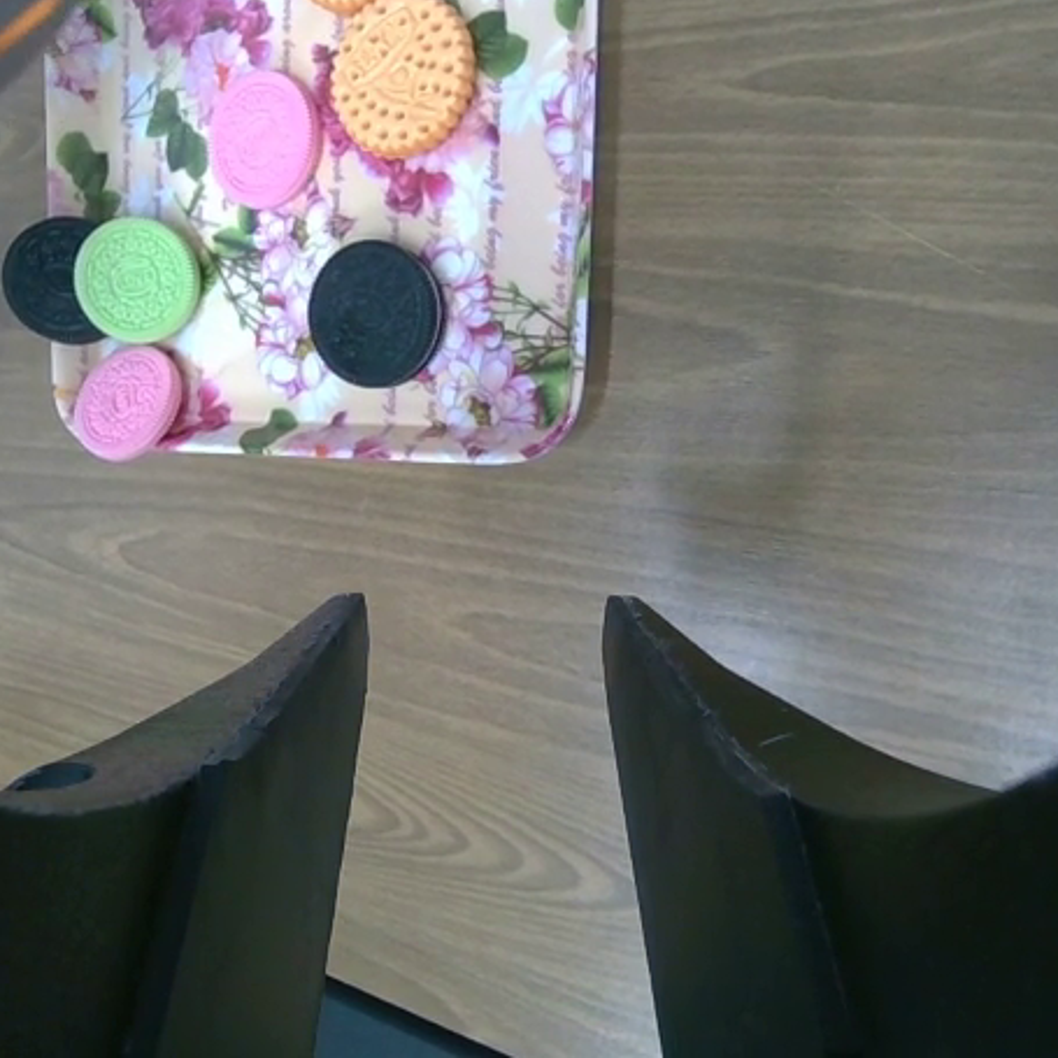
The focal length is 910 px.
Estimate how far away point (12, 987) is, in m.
0.05
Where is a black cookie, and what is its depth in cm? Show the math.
Location: (373, 301)
Opposite edges: (376, 240), (376, 387)
Size in the image = 387 - 240 = 147 px
Physical size: about 4.6 cm
Depth = focal length * physical size / size in the image = 910 * 4.6 / 147 = 28.5 cm
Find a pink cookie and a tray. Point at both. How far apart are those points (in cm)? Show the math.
Pink cookie: pixel (266, 122), depth: about 30.4 cm
Tray: pixel (498, 208), depth: about 28.0 cm
Difference in the image plane: about 8.6 cm
Depth difference = 30.4 - 28.0 = 2.4 cm
Total distance = sqrt(difference in the image plane^2 + depth difference^2) = sqrt(8.6^2 + 2.4^2) = 8.9 cm
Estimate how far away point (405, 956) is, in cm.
32.4
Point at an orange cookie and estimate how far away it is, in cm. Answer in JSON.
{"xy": [405, 63], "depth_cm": 27.5}
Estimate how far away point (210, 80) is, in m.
0.32
